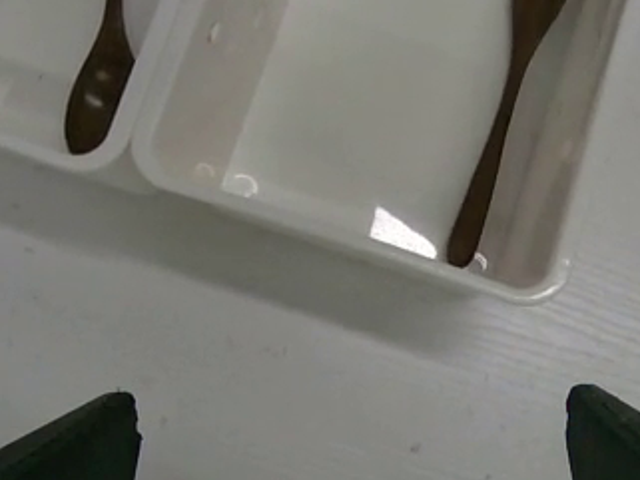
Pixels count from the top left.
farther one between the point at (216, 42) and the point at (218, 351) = point at (218, 351)
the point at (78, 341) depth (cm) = 33.3
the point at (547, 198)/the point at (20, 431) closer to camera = point at (547, 198)
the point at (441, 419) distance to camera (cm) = 32.3
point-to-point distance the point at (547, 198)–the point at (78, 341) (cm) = 19.8
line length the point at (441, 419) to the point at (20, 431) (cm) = 17.3
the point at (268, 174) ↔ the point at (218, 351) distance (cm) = 7.8
